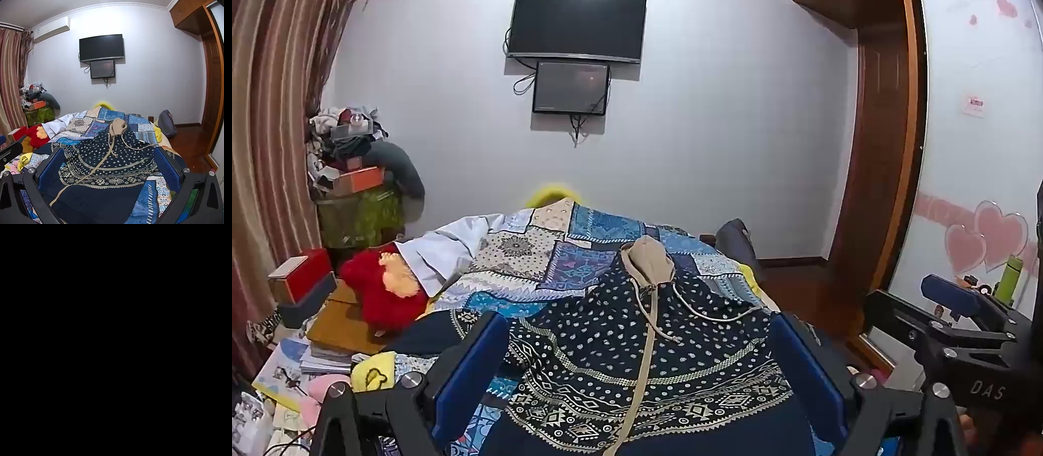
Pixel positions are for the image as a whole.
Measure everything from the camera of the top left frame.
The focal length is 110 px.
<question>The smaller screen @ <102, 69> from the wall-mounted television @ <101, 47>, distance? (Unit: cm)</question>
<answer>37.8</answer>
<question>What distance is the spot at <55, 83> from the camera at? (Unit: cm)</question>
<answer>175.4</answer>
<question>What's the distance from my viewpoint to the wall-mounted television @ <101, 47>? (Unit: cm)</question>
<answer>148.6</answer>
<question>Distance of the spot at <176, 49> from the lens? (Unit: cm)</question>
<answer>143.0</answer>
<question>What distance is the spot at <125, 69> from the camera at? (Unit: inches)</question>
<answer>64.2</answer>
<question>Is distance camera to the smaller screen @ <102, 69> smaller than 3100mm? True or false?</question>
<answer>True.</answer>
